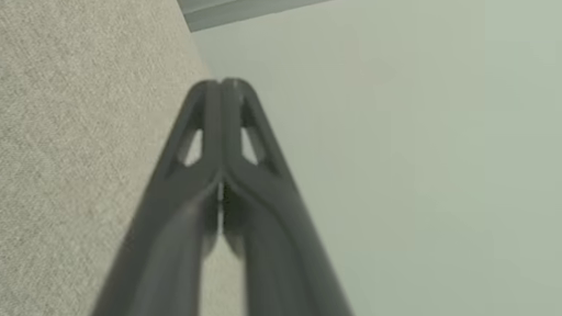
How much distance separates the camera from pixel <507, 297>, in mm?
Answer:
1084 millimeters
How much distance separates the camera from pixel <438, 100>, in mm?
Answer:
832 millimeters
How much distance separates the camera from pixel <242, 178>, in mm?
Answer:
83 millimeters
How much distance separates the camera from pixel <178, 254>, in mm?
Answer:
70 millimeters
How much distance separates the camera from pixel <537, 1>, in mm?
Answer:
720 millimeters
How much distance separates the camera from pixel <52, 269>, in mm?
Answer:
215 millimeters
